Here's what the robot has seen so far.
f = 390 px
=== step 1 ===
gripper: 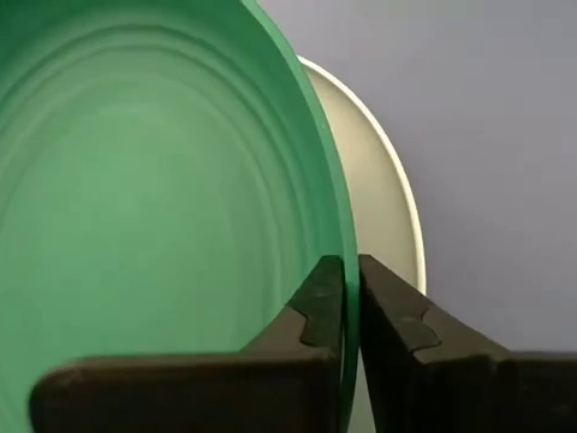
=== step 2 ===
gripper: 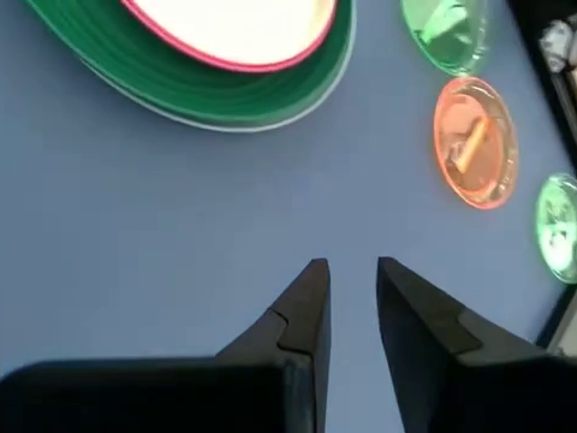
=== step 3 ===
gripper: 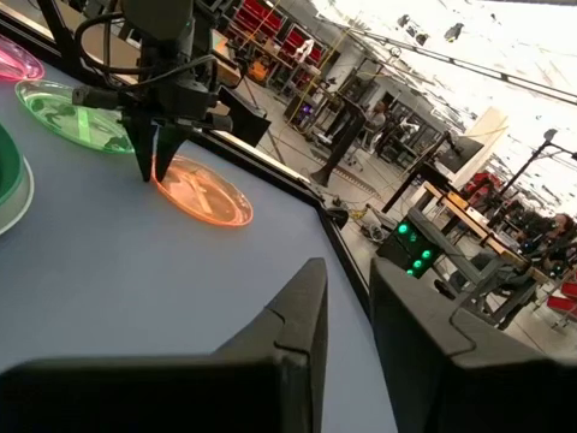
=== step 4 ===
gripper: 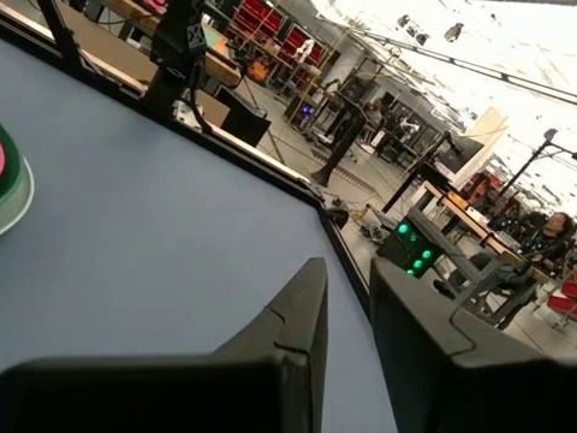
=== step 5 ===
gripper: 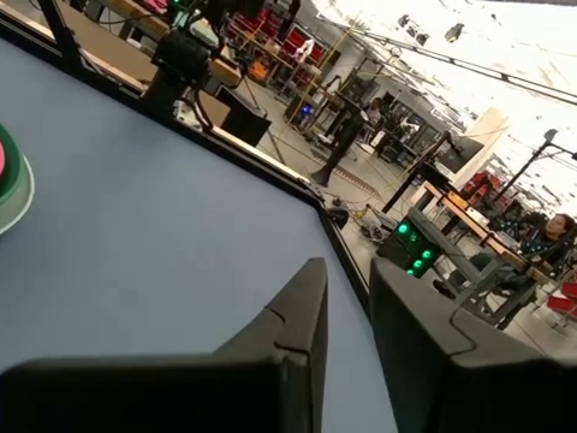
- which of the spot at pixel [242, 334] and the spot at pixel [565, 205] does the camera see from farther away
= spot at pixel [565, 205]
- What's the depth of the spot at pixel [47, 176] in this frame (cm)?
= 41.1
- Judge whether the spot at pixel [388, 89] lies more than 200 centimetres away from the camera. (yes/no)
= Yes.
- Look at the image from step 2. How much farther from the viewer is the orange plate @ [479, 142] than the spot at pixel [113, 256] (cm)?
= 23.4
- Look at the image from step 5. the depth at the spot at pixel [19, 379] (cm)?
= 3.5
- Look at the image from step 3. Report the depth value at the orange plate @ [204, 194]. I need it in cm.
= 60.0
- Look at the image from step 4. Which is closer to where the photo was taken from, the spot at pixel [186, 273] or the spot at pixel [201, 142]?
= spot at pixel [186, 273]
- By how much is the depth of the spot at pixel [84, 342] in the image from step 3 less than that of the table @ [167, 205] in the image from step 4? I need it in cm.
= 23.3
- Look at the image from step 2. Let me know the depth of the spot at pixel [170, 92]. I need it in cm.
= 27.3
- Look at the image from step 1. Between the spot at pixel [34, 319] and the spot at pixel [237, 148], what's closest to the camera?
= spot at pixel [237, 148]
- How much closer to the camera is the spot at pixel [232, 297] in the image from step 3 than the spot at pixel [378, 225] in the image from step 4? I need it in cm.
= 361.1
